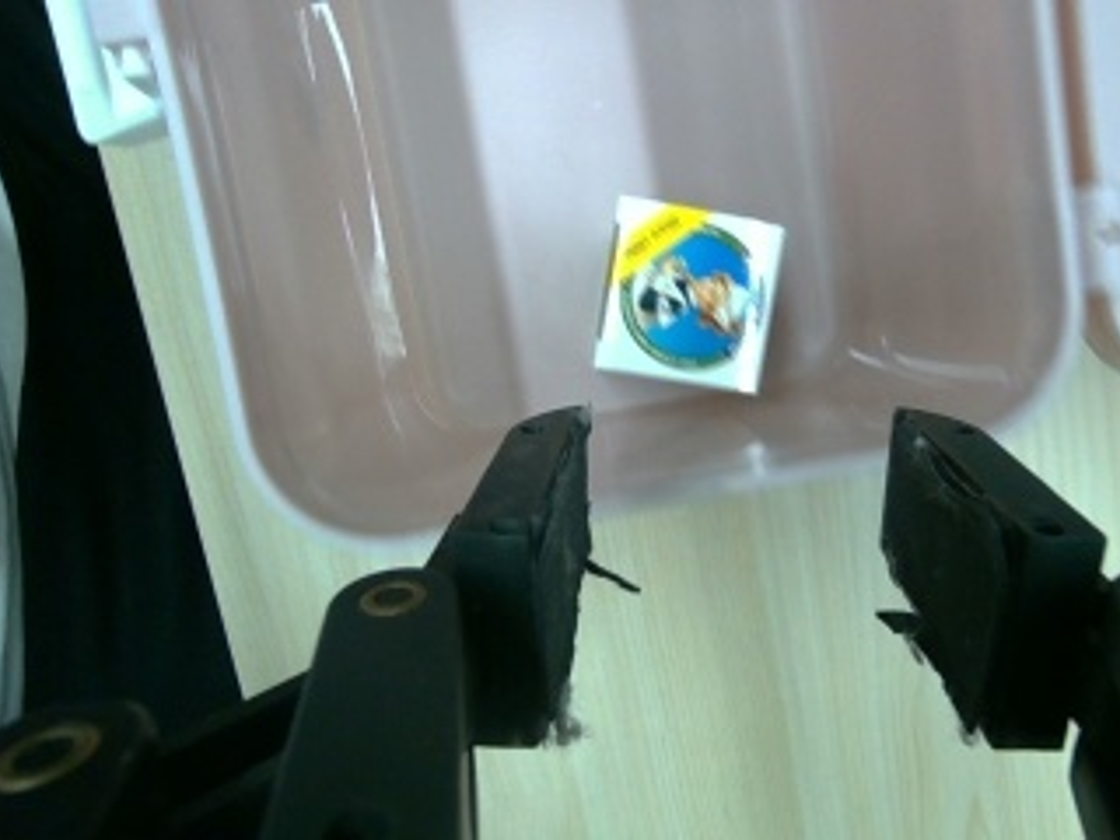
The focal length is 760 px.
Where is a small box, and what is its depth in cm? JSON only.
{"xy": [694, 257], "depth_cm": 19.9}
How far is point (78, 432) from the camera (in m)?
0.305
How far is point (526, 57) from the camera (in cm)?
24.7
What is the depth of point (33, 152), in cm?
29.2
